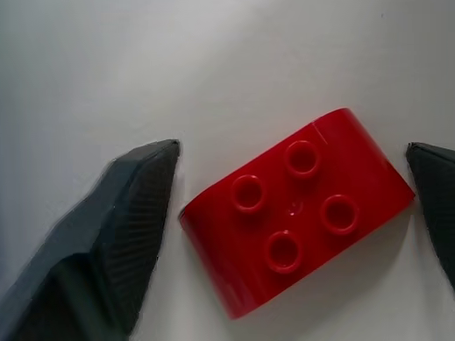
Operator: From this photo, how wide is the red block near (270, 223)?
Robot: The red block near (270, 223) is approximately 30 mm in width.
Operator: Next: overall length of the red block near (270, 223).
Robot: The longest side of the red block near (270, 223) is approximately 57 mm.
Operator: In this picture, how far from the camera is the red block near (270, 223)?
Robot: Seen from the camera, the red block near (270, 223) lies at a depth of 85 mm.
